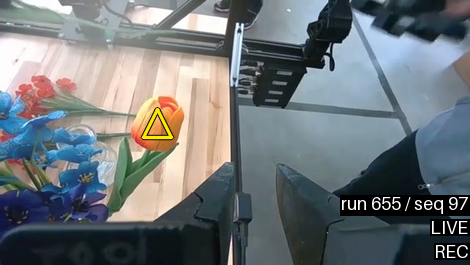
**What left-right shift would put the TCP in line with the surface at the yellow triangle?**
left by 0.065 m

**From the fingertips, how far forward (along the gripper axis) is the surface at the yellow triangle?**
0.060 m

